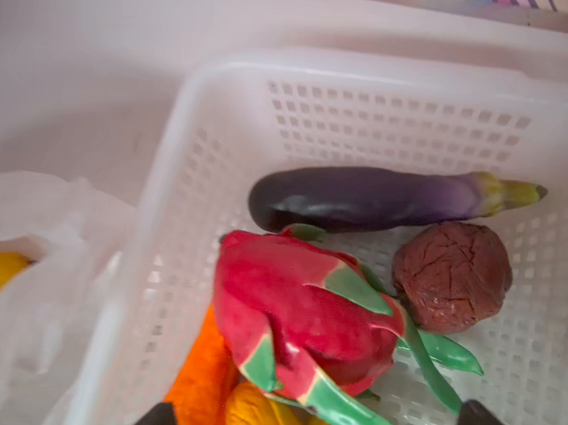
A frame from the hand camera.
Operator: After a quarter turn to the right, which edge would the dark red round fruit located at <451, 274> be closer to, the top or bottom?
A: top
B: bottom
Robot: B
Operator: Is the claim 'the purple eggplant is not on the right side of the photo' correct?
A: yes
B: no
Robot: B
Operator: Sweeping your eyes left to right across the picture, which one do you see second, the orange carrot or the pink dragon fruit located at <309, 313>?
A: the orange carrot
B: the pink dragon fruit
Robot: B
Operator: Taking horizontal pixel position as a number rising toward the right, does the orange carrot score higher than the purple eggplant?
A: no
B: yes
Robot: A
